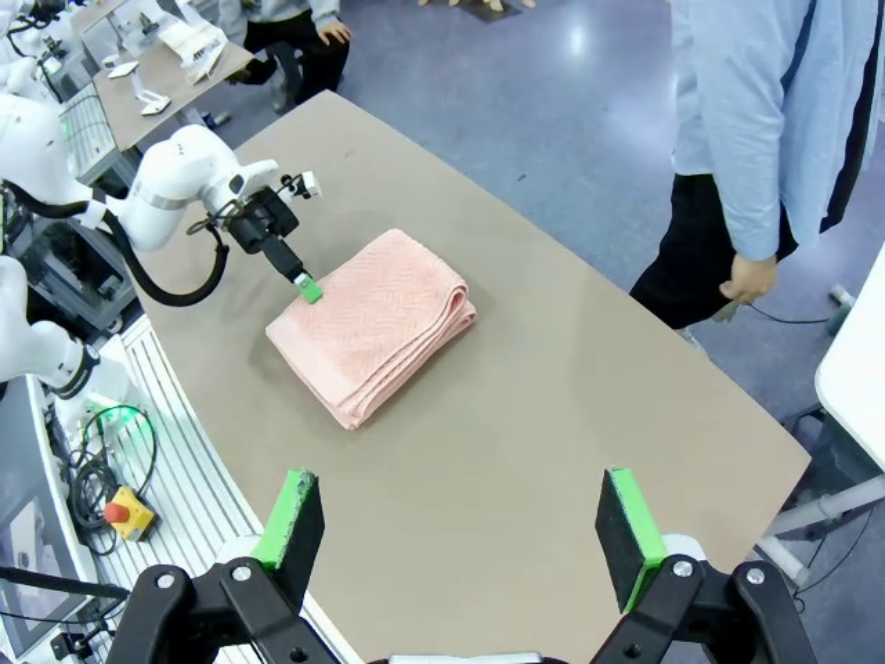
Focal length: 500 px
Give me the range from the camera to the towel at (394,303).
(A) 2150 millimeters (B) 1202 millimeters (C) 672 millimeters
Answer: C
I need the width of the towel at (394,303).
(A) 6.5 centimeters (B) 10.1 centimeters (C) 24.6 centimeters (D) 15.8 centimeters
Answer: C
